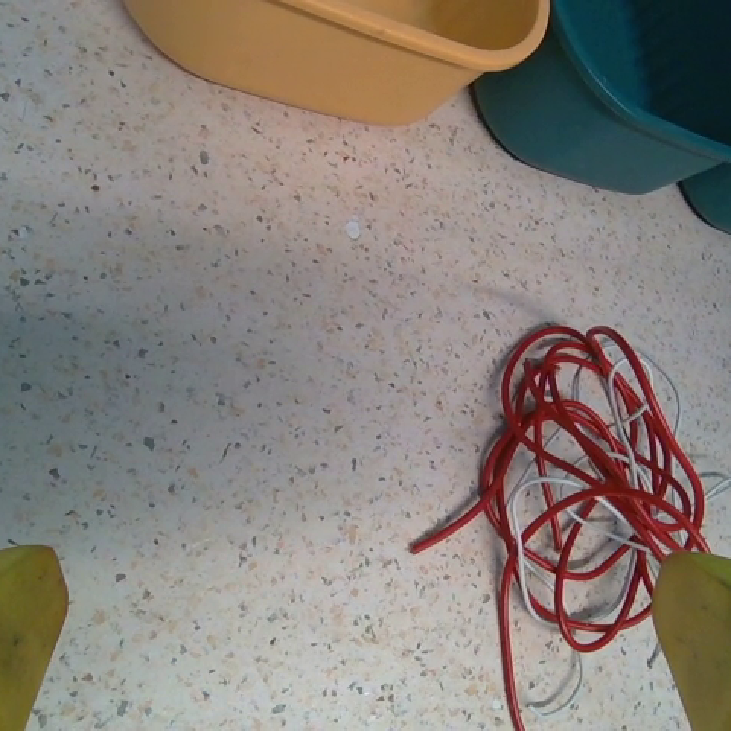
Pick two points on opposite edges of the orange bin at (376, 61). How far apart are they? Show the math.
Physical size ≈ 12.4 cm
Opposite edges: (175, 62), (520, 62)
Size in the image = 520 - 175 = 345 px
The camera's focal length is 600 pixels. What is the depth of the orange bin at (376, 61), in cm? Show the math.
Depth = focal length × physical size / size in the image = 600 × 12.4 / 345 = 21.6 cm
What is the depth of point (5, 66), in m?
0.19
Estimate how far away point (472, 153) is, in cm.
28.7
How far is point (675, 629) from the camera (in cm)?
8.7
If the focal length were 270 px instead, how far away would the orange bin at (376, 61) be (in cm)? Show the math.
Depth = focal length × physical size / size in the image = 270 × 12.4 / 345 = 9.7 cm
